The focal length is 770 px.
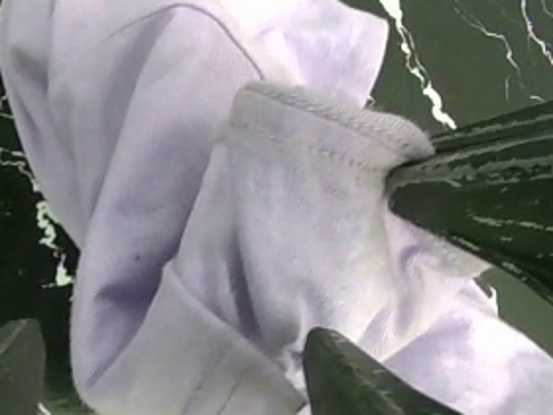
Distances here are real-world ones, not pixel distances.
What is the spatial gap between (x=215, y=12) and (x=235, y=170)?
10.7 cm

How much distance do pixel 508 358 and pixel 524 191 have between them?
0.202 metres

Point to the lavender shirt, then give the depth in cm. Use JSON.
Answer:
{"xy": [182, 168], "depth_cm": 21.8}

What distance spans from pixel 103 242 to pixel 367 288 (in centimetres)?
7.7

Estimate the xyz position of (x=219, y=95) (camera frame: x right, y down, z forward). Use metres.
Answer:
(-0.018, -0.034, 0.233)

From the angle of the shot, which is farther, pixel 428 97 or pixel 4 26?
pixel 428 97

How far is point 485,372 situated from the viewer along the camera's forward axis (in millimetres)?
308

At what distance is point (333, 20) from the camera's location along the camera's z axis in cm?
32.7

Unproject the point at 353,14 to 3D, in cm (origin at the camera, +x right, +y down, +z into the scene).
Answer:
(3.1, -8.0, 33.2)

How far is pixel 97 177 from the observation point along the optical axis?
9.12 inches

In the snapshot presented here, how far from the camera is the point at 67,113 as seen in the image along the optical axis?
0.790 feet

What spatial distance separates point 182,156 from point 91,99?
40mm

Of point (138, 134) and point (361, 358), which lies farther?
point (138, 134)

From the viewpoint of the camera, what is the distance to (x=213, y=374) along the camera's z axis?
0.154 metres

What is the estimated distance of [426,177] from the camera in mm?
148

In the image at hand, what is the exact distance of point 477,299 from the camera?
1.182 feet

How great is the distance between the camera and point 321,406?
0.451 ft

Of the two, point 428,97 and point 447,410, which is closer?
point 447,410
